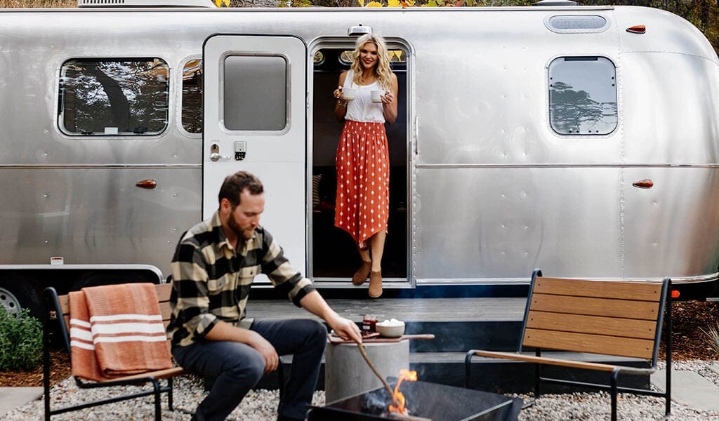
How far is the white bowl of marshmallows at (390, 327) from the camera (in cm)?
382.8
